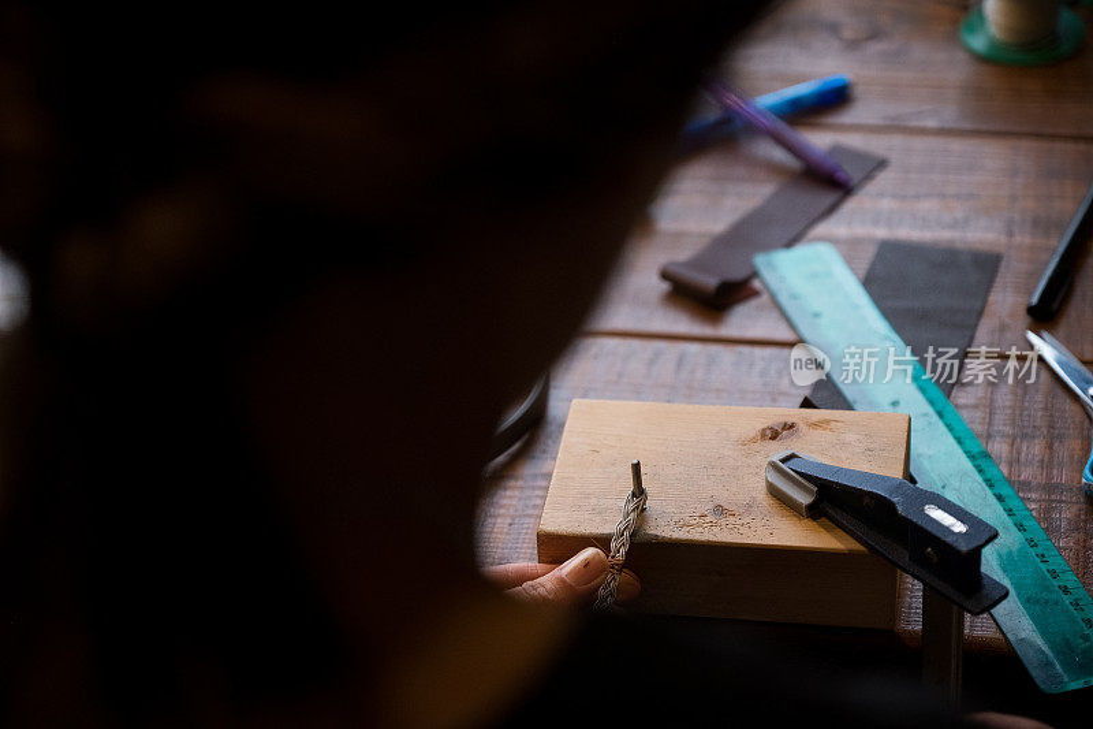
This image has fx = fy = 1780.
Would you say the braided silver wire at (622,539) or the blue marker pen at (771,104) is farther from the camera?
Given the braided silver wire at (622,539) and the blue marker pen at (771,104), the farther one from the lens is the blue marker pen.
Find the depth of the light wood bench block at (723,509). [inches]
From where the picture was taken, the light wood bench block at (723,509) is about 32.1 inches away.
